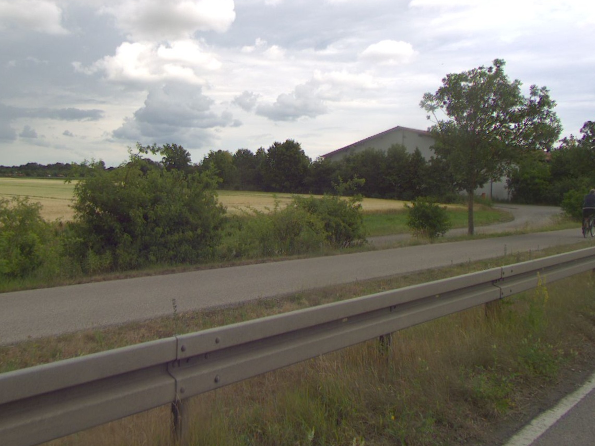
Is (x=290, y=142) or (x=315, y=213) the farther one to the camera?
(x=290, y=142)

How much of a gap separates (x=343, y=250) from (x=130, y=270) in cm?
618

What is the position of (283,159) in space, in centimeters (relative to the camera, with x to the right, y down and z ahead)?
(-209, -888, 7505)

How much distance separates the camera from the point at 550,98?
827 inches

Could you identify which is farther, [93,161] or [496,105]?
[496,105]

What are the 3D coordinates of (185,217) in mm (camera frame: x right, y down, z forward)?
(-2426, -104, 10990)

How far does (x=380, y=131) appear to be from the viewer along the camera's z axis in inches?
3133

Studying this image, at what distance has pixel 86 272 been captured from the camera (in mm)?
9481

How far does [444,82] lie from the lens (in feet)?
72.4

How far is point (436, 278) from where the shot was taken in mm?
10227

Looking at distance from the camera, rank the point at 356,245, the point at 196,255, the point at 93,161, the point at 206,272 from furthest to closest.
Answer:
1. the point at 356,245
2. the point at 196,255
3. the point at 93,161
4. the point at 206,272

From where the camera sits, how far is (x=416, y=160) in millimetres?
63675

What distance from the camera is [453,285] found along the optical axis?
30.5 feet

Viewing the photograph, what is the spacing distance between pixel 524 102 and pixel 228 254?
14.4 meters

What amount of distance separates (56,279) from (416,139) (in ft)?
240

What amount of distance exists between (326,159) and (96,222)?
62.3 metres

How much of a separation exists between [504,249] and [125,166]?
34.2 feet

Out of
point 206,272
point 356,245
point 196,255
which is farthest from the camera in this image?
point 356,245

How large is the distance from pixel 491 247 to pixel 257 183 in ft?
211

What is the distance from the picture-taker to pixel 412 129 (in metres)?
77.5

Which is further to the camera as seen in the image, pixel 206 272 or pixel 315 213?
pixel 315 213

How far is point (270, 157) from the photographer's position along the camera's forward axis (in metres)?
76.7

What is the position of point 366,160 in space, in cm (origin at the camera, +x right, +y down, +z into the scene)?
(831, -745, 6565)
